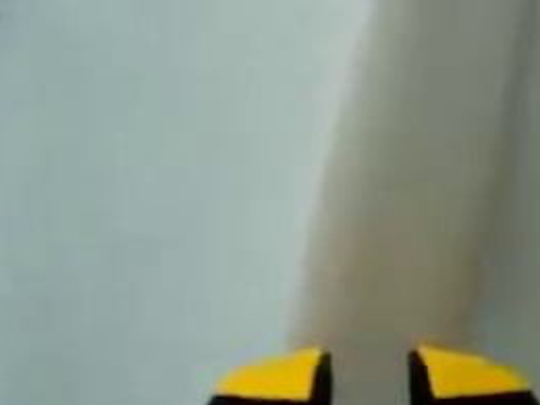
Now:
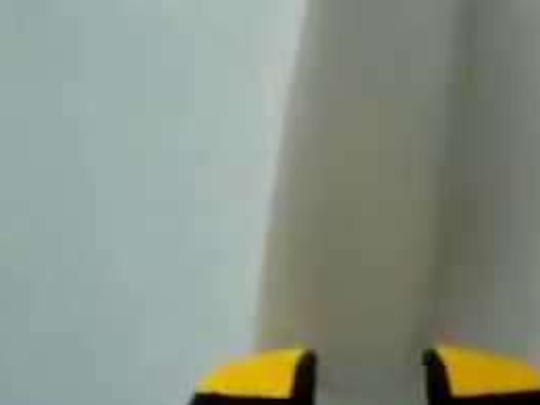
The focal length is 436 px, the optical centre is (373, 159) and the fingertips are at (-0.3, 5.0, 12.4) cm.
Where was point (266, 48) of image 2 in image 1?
[324, 60]
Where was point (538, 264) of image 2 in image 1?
out of view
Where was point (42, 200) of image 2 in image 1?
[91, 192]
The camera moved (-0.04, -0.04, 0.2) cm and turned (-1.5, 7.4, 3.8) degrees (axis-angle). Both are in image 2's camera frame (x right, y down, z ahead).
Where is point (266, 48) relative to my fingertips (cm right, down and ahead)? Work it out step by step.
Match in image 1: (324, 60)
Lens distortion: small
Without the rotation = (324, 60) rotated by (1.5, -7.4, -3.8) degrees = (258, 51)
Shift in x = 258 - 266 = -8 px, too small to triangulate
Estimated depth ≈ 16.2 cm
Right of the camera ≈ -4.2 cm
Down from the camera ≈ -4.3 cm
Offset = (right, down, depth) - fingertips = (-4.2, -4.3, 16.2) - (-0.3, 5.0, 12.4) = (-3.9, -9.3, 3.8) cm
If I closed now, would that point be between the fingertips? no
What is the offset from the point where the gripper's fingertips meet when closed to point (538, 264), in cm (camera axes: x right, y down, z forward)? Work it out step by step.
Match in image 1: out of view, so can't triangulate
Estimated depth ≈ 14.8 cm
Right of the camera ≈ 6.0 cm
Down from the camera ≈ 3.9 cm
Offset = (right, down, depth) - fingertips = (6.0, 3.9, 14.8) - (-0.3, 5.0, 12.4) = (6.3, -1.1, 2.4) cm
If I closed now, would that point be between the fingertips? no
